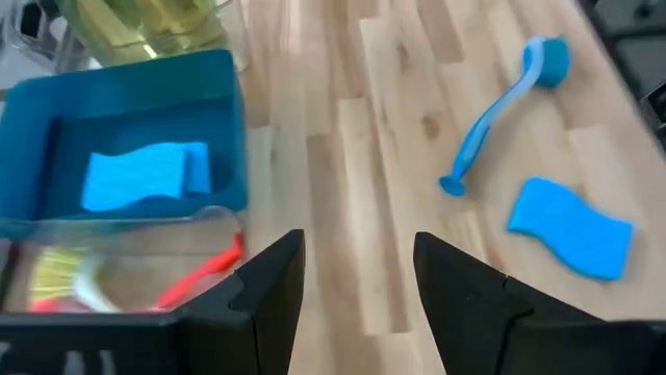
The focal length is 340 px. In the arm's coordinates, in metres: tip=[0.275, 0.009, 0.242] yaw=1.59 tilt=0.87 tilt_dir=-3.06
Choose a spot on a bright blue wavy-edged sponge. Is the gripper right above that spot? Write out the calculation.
Bright blue wavy-edged sponge: at (586, 235)
Going straight down, the gripper lands at: (367, 336)
Error right in the image ≈ 0.220 m
Error up in the image ≈ 0.086 m
Image right, in the arm's axes = (cos(yaw), sin(yaw)) = (cos(1.59), sin(1.59)) = (-0.019, 1.000)
Image up, in the arm's axes = (-sin(yaw), cos(yaw)) = (-1.000, -0.019)
Move = error right × image right + error up × image up = 0.220 × (-0.019, 1.000) + 0.086 × (-1.000, -0.019) = (-0.090, 0.218) m
New position = tip + move = (0.275, 0.009) + (-0.090, 0.218) = (0.185, 0.227) m
Distance to move = √((-0.090)² + 0.218²) = 0.236 m
Lined up (within 0.02 m)? 0.236 ≥ 0.02, so no
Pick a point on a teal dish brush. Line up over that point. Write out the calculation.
Teal dish brush: at (546, 52)
Going straight down, the gripper lands at: (367, 336)
Error right in the image ≈ 0.237 m
Error up in the image ≈ 0.313 m
Image right, in the arm's axes = (cos(yaw), sin(yaw)) = (cos(1.59), sin(1.59)) = (-0.019, 1.000)
Image up, in the arm's axes = (-sin(yaw), cos(yaw)) = (-1.000, -0.019)
Move = error right × image right + error up × image up = 0.237 × (-0.019, 1.000) + 0.313 × (-1.000, -0.019) = (-0.318, 0.231) m
New position = tip + move = (0.275, 0.009) + (-0.318, 0.231) = (-0.043, 0.240) m
Distance to move = √((-0.318)² + 0.231²) = 0.393 m
Lined up before moving (within 0.02 m)? 0.393 ≥ 0.02, so no
